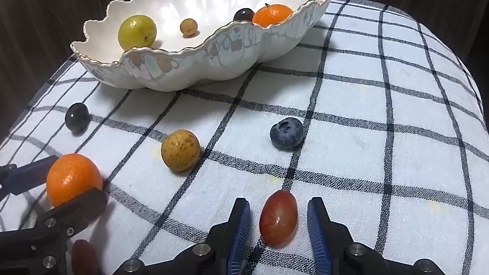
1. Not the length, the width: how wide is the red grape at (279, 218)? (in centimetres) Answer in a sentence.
Measured across, the red grape at (279, 218) comes to 2.0 cm.
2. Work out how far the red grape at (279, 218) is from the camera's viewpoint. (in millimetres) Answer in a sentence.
The distance from the camera to the red grape at (279, 218) is 112 mm.
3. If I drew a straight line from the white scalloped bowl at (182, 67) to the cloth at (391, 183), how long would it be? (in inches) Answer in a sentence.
The estimated distance from the cloth at (391, 183) to the white scalloped bowl at (182, 67) is 6.0 in.
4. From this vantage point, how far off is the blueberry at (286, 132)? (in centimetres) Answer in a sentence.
From the viewpoint of this photo, the blueberry at (286, 132) is 15.0 cm away.
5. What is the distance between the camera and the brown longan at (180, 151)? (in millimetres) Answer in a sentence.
In camera coordinates, the brown longan at (180, 151) has a depth of 135 mm.
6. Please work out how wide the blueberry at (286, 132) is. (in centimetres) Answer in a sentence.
The real width of the blueberry at (286, 132) is roughly 2.3 cm.
